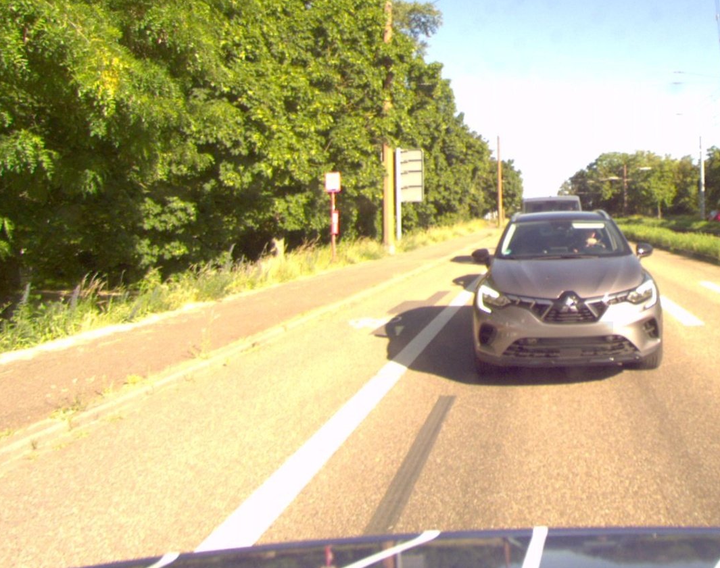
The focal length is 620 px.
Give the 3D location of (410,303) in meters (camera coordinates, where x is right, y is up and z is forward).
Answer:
(1.12, -0.38, 12.61)

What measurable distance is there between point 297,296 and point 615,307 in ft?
32.7

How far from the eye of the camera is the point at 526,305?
17.1 feet

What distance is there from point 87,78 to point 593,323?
16.4 ft

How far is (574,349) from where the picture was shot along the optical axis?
16.2 ft

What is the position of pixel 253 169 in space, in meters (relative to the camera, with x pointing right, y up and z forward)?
(-1.88, 2.28, 13.04)

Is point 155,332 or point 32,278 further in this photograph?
point 32,278

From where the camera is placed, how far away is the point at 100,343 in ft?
33.3

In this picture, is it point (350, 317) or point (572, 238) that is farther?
point (350, 317)

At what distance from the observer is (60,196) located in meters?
12.1

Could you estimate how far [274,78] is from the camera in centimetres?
1447

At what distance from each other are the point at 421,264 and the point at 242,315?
10369 mm

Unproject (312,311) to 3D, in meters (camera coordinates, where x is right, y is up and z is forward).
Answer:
(-0.67, -0.45, 11.90)

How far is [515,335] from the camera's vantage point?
513 cm

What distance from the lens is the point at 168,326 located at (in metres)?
11.2

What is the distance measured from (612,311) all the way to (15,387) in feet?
20.3

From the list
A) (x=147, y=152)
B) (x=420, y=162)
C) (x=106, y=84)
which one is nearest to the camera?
(x=106, y=84)

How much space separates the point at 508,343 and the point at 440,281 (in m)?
11.1

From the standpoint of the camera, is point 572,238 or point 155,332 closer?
point 572,238

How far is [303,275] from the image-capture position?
18.0 meters

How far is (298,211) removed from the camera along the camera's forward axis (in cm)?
2251

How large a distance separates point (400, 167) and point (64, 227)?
67.6ft

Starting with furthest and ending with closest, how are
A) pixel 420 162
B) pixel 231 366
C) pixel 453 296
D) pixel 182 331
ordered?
pixel 420 162, pixel 453 296, pixel 182 331, pixel 231 366
